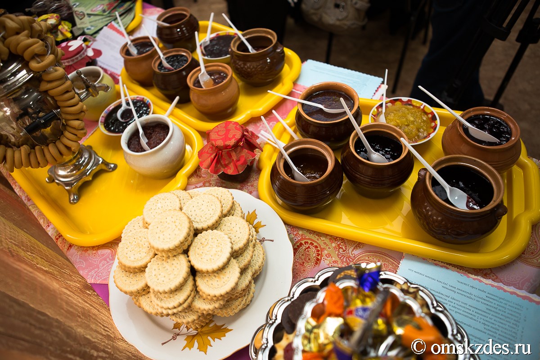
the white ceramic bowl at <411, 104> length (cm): 11.4
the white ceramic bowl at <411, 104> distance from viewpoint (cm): 71.0
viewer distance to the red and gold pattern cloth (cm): 64.5
